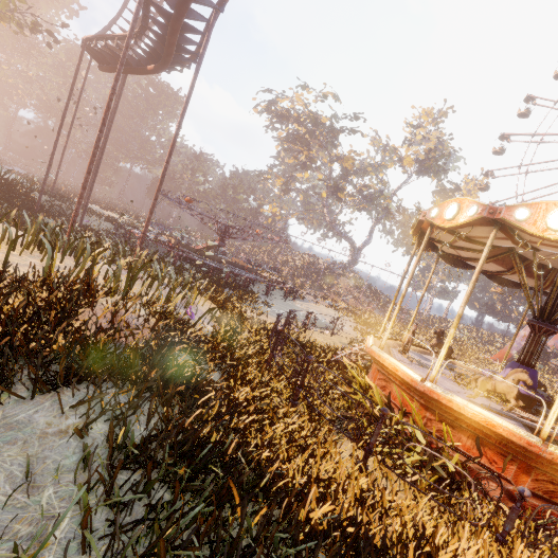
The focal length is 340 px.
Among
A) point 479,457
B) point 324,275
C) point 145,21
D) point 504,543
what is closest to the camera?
point 504,543

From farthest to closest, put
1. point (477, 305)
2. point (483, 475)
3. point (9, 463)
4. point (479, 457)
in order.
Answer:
point (477, 305)
point (483, 475)
point (479, 457)
point (9, 463)

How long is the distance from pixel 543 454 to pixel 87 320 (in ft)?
23.4

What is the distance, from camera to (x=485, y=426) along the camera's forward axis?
5569mm

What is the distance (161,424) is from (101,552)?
142 cm

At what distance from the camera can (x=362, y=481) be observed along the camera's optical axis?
175 inches

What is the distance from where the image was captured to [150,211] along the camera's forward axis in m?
12.5

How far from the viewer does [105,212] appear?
36.2m

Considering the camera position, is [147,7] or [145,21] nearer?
[147,7]

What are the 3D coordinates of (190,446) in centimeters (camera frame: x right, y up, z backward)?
(-86, -164, -328)

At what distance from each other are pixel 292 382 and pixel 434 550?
4.78 metres

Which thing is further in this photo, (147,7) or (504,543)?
(147,7)

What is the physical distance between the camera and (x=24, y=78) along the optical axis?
65.4 m

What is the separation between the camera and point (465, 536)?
12.6 feet

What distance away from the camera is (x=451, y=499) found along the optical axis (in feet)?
19.2

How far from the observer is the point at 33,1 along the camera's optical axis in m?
63.3

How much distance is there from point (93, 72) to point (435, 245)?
95.7 m

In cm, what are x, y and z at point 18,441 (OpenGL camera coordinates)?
(-214, -135, -285)

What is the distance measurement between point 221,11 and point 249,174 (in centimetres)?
7154

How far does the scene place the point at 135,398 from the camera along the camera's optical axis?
154 inches

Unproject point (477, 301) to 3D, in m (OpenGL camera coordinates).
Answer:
(42.53, -4.93, -70.07)

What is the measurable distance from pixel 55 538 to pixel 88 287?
16.7 ft

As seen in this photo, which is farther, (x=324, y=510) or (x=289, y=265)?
(x=289, y=265)
